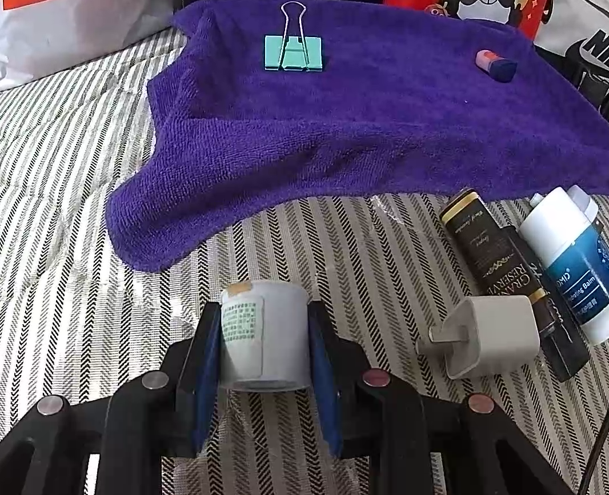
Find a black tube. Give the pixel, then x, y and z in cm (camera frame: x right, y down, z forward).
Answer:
(509, 273), at (8.9, 1.2, 13.2)

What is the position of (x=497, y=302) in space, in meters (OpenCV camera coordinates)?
(0.070, 0.021, 0.111)

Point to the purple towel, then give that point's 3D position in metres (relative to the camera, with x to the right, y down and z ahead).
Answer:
[384, 125], at (0.035, -0.051, 0.140)

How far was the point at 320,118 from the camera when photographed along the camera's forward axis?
193mm

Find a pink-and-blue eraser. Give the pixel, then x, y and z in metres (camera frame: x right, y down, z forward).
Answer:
[496,63], at (0.185, -0.165, 0.258)

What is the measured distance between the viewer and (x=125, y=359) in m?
0.111

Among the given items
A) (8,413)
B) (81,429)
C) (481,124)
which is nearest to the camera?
(81,429)

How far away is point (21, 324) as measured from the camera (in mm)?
109

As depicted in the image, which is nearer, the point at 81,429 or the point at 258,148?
the point at 81,429

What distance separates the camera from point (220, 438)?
0.101m

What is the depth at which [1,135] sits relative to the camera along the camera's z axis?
0.581ft

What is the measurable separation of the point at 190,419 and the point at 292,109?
17.5 cm

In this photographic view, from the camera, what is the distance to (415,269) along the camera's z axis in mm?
147

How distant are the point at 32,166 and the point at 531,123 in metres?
0.362

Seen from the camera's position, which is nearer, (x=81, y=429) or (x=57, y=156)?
(x=81, y=429)

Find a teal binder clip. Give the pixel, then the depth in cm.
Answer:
(293, 53), 22.1 cm

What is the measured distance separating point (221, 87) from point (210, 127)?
66 mm

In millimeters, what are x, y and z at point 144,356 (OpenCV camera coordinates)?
(-56, 40, 113)

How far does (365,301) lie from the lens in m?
0.136

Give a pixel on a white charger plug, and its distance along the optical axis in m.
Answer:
(487, 336), 0.104 m

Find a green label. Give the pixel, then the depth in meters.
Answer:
[249,325], 0.099 meters

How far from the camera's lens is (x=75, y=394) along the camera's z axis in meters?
0.099

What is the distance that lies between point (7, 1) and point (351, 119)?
27.8 centimetres
